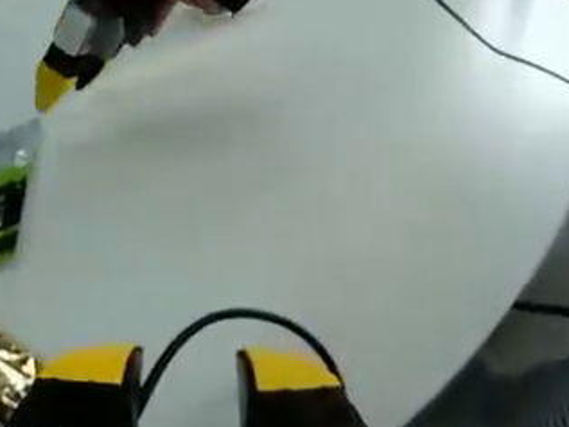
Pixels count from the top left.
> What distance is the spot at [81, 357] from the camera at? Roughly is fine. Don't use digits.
Nine centimetres
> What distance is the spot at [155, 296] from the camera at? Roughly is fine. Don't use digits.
Nineteen centimetres
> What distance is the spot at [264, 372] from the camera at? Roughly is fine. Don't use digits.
Ten centimetres
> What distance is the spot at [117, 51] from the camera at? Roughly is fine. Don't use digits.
Twenty-three centimetres
